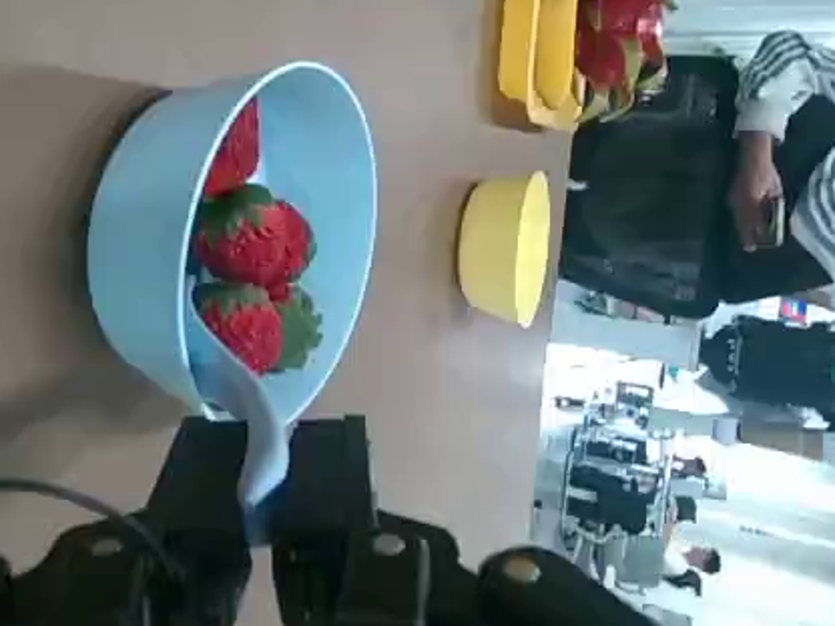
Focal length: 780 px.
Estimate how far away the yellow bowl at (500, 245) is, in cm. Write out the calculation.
True size: about 10.4 cm
Opposite edges: (499, 319), (506, 176)
Apparent size = sqrt((506 - 499)^2 + (319 - 176)^2) = 143 px
Distance = focal length * true size / apparent size = 780 * 10.4 / 143 = 56.7 cm
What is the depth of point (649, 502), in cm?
550.4
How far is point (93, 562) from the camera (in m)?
0.099
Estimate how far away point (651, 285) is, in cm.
147.3
